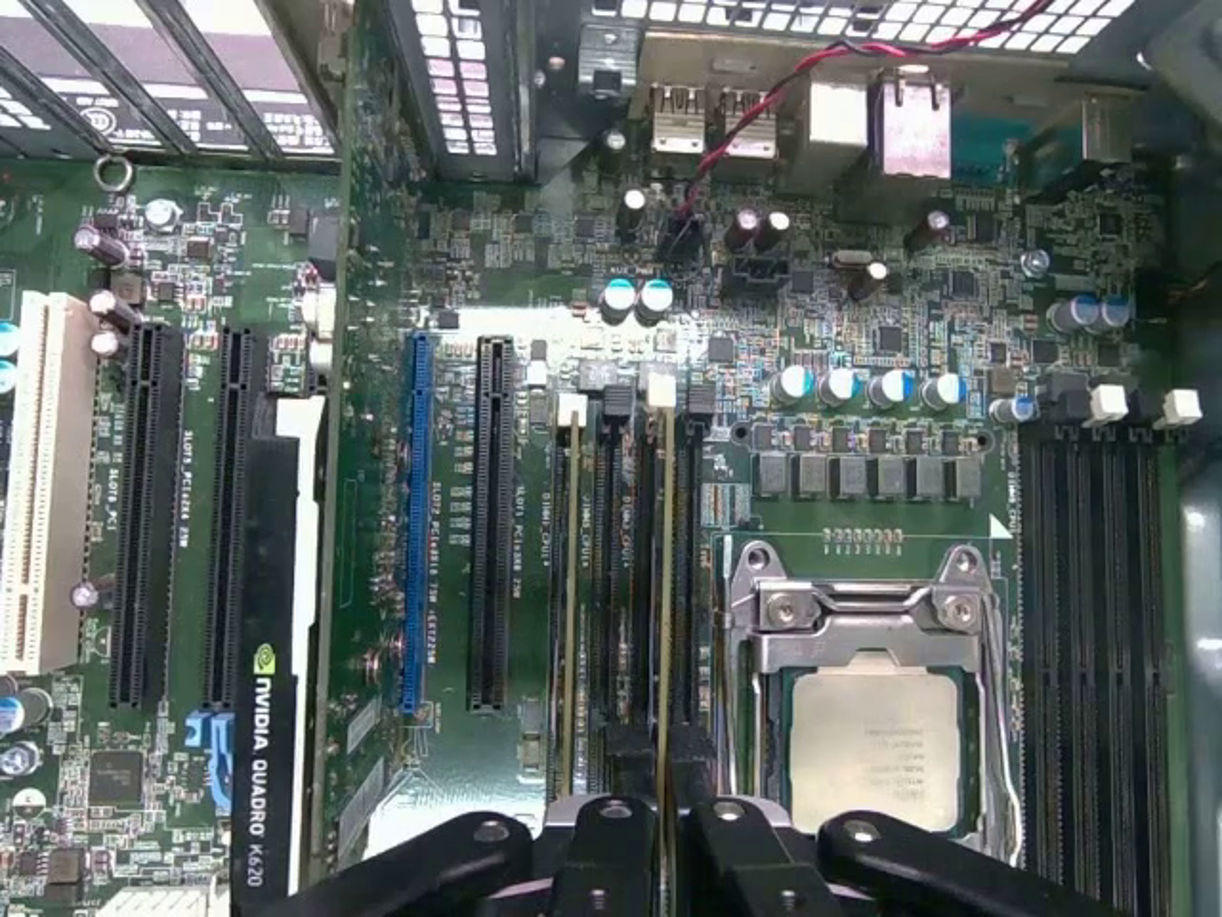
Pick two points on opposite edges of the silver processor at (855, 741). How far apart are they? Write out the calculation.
Actual size ≈ 4.3 cm
Edges: (791, 741), (959, 741)
Size in the image = 959 - 791 = 168 px
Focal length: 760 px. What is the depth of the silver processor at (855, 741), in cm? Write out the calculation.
Distance from the camera = focal length · actual size / size in the image = 760 · 4.3 / 168 = 19.5 cm
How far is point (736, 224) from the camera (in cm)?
18.9
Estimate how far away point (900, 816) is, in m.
0.186
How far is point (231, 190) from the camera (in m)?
0.190
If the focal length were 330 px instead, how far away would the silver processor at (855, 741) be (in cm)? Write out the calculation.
Distance from the camera = focal length · actual size / size in the image = 330 · 4.3 / 168 = 8.4 cm
